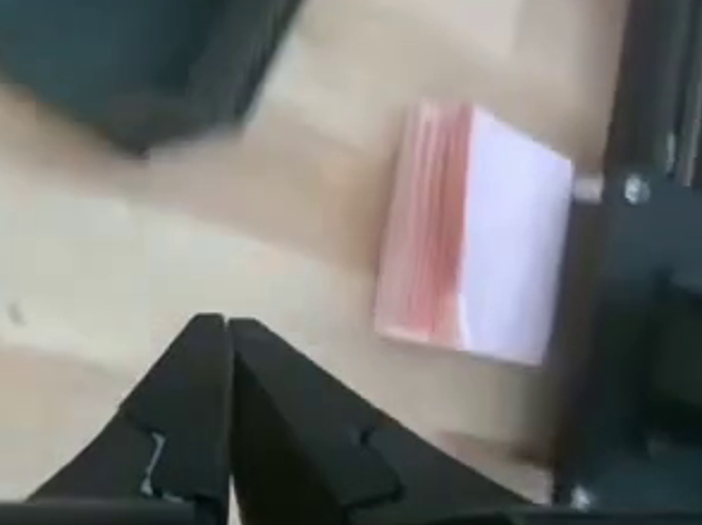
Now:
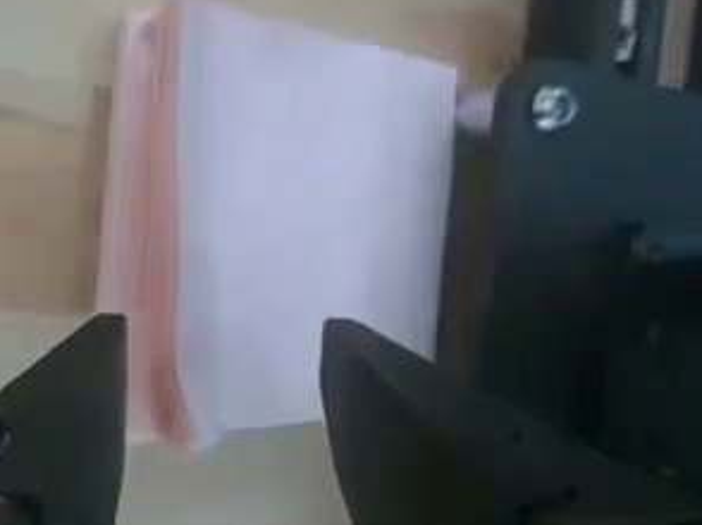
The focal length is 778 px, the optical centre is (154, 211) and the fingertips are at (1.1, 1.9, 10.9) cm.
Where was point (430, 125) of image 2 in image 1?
[564, 192]
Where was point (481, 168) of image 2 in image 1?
[597, 221]
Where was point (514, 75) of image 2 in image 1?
[615, 170]
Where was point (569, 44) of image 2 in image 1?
[641, 157]
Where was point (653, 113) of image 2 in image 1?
[686, 203]
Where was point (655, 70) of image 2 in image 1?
[684, 179]
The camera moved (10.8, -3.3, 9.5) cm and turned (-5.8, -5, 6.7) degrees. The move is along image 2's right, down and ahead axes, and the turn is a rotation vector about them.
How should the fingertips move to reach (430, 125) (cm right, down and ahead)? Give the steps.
Match in image 1: (564, 192)
Lens distortion: small
Without the rotation = (564, 192) rotated by (5.8, 5, -6.7) degrees = (650, 55)
Parallax in x = 650 - 430 = 220 px
Pixels from centre = 650 - 154 = 496 px
Depth = (focal length * move right - pixels from centre * move ahead) / parallax = (778 * 10.8 - 496 * 9.5) / 220 = (8402.4 - 4712) / 220 = 3690.4 / 220 = 16.8 cm
Right of the camera = (x - centre x) * depth / focal length = (430 - 154) * 16.8 / 778 = 6.0 cm
Down from the camera = (y - centre y) * depth / focal length = (125 - 211) * 16.8 / 778 = -1.9 cm
From the fingertips = (right, down, depth) - fingertips = (6.0, -1.9, 16.8) - (1.1, 1.9, 10.9) = (4.9, -3.8, 5.9) cm
Would closing now pinch that exact spot? no
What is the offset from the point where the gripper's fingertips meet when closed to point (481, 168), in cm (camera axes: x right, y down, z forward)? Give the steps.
Match in image 1: (597, 221)
Lens distortion: small
Without the rotation = (597, 221) rotated by (5.8, 5, -6.7) degrees = (689, 81)
Parallax in x = 689 - 481 = 208 px
Pixels from centre = 689 - 154 = 535 px
Depth = (focal length * move right - pixels from centre * move ahead) / parallax = (778 * 10.8 - 535 * 9.5) / 208 = (8402.4 - 5082.5) / 208 = 3319.9 / 208 = 16.0 cm
Right of the camera = (x - centre x) * depth / focal length = (481 - 154) * 16.0 / 778 = 6.7 cm
Down from the camera = (y - centre y) * depth / focal length = (168 - 211) * 16.0 / 778 = -0.9 cm
From the fingertips = (right, down, depth) - fingertips = (6.7, -0.9, 16.0) - (1.1, 1.9, 10.9) = (5.6, -2.8, 5.1) cm
Would closing now pinch that exact spot? no
